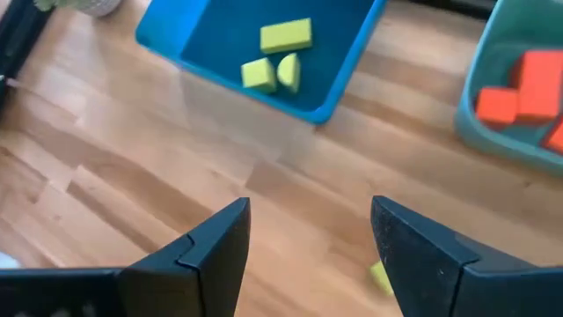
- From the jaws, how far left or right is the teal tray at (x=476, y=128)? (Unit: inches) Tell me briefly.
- Maybe 5.1 inches right.
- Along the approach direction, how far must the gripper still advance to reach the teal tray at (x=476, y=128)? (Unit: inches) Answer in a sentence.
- It's 4.4 inches.
